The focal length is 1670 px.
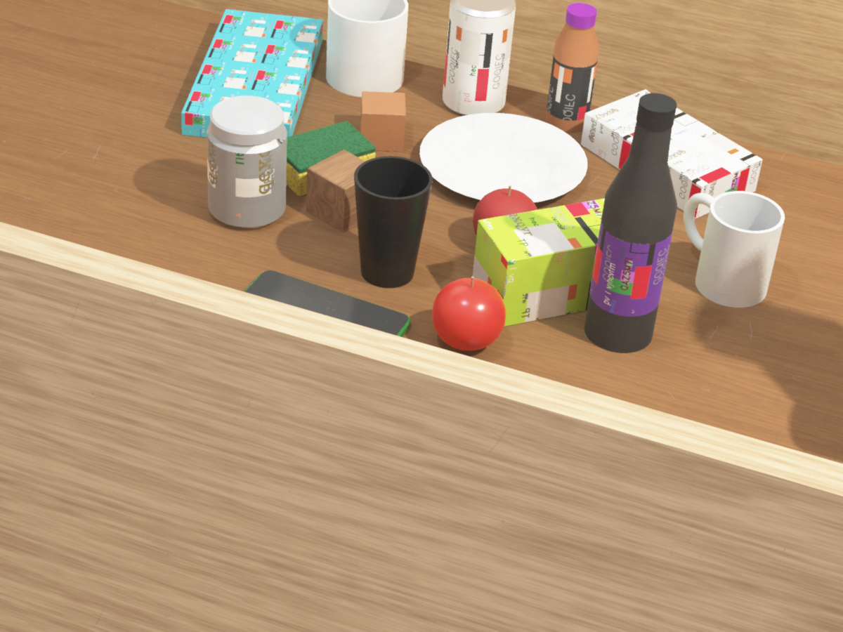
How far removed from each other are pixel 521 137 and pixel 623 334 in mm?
339

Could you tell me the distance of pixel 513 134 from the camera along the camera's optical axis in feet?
5.559

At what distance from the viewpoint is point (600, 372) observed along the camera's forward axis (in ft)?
4.640

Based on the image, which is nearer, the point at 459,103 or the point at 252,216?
the point at 252,216

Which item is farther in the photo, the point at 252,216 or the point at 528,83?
the point at 528,83

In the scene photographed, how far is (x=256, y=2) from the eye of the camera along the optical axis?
2168 mm

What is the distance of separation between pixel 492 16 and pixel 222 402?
3.098ft

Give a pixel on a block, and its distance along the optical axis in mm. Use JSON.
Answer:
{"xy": [334, 190], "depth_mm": 1535}

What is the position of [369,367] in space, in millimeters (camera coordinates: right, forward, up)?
(-23, 746, -23)

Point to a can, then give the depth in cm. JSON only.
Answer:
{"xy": [478, 55], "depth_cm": 168.3}

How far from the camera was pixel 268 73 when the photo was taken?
172.4 cm

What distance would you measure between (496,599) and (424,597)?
0.039 meters

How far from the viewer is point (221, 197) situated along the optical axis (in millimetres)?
1527

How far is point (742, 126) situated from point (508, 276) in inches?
27.55

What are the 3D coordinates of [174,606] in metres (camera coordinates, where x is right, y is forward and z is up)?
(-0.132, 0.894, -0.156)

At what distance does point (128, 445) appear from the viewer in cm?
83.4

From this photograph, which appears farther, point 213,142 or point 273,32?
point 273,32

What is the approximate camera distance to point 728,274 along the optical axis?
4.857 feet

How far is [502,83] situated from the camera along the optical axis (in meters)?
1.719
